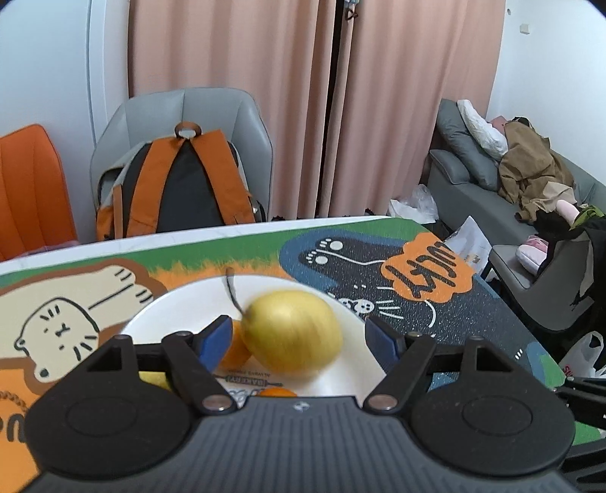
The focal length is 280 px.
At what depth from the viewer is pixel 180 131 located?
0.544 m

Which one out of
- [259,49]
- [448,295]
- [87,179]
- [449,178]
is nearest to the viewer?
[448,295]

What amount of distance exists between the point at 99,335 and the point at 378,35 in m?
1.650

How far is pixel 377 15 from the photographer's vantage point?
104.5 centimetres

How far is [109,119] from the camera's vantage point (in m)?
0.683

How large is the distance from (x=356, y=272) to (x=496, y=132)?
1.944m

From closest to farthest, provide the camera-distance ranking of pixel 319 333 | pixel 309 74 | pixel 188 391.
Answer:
pixel 188 391, pixel 319 333, pixel 309 74

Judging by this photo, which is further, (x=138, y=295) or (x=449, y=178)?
(x=449, y=178)

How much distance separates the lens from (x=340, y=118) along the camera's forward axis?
1.373 meters

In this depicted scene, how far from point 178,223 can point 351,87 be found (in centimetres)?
122.7

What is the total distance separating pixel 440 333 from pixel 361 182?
1.551 m

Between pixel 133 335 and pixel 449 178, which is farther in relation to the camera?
pixel 449 178

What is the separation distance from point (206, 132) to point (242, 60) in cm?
72.7

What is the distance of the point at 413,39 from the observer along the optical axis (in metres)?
1.187

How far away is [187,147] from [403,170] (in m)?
1.583

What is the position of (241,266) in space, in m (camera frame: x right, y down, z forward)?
(-0.066, 0.015, 0.316)

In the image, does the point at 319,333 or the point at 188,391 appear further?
the point at 319,333

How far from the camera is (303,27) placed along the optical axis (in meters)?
1.034

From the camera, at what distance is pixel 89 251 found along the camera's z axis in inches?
11.97

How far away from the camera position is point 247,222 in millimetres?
579

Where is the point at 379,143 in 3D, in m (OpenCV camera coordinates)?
(0.483, -0.657, 1.569)

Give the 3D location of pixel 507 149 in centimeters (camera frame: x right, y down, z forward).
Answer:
(142.5, -70.4, 145.1)

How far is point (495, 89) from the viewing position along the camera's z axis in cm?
164.6
